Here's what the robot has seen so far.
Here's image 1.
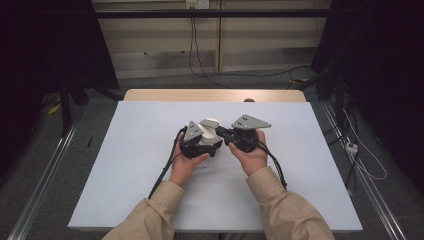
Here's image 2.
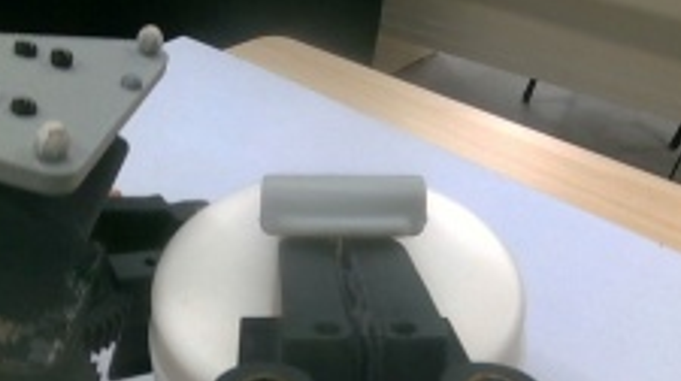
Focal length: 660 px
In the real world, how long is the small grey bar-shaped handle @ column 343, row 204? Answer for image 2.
Estimated 0.027m.

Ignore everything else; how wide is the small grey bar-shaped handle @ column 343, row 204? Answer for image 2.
My estimate is 0.010m.

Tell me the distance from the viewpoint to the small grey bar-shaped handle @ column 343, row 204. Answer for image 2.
0.110m from the camera.

